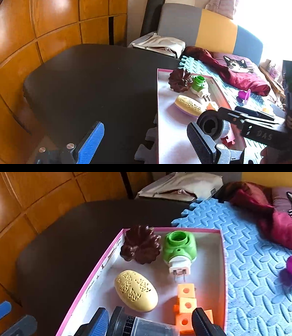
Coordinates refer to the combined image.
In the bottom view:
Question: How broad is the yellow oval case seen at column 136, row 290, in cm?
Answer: Maybe 4.1 centimetres.

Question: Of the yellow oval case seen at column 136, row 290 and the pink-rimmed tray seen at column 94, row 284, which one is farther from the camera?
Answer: It would be the pink-rimmed tray.

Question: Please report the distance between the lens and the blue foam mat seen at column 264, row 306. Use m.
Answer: It's 0.153 metres away.

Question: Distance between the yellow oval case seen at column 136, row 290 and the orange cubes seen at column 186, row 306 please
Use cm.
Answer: Best guess: 6.3 centimetres.

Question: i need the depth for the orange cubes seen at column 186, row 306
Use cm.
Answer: Roughly 16.2 centimetres.

